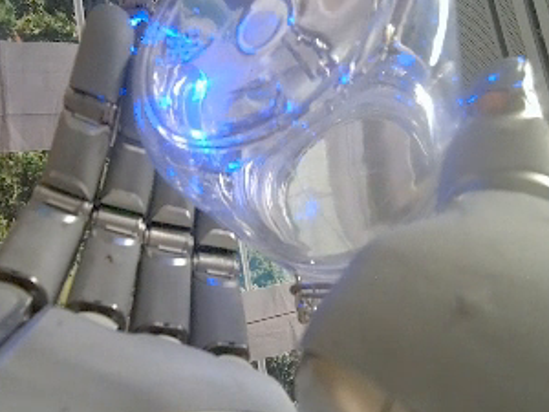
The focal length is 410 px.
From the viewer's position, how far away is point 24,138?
0.527 meters

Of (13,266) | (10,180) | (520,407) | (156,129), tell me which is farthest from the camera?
(10,180)

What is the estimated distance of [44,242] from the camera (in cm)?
9.0

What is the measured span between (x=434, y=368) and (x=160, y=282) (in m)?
0.077

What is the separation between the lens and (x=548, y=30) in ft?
4.034

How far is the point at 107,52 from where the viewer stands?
11.2 cm

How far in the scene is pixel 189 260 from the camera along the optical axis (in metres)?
0.116

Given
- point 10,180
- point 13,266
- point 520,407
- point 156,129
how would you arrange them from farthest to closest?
point 10,180, point 156,129, point 13,266, point 520,407

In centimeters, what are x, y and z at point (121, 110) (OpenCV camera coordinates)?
(-4.4, -2.5, 11.4)

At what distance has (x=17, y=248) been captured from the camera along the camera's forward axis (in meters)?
0.086

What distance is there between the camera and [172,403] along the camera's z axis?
0.061 m

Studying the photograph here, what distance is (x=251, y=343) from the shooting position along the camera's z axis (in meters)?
0.616

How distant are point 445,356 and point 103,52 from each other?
108 mm

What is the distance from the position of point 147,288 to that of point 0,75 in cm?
57.5

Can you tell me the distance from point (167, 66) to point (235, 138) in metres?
0.027

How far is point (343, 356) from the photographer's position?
5.3cm

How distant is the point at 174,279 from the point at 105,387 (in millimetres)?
51

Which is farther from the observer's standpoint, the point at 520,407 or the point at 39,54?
the point at 39,54

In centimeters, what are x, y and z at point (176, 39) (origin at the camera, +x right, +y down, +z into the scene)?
(-2.7, -4.2, 11.3)

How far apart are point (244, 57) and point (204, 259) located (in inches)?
2.08

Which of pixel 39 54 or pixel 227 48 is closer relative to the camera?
pixel 227 48

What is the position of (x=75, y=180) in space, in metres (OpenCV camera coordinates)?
(-0.052, -0.006, 0.102)

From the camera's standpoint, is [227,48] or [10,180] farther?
[10,180]
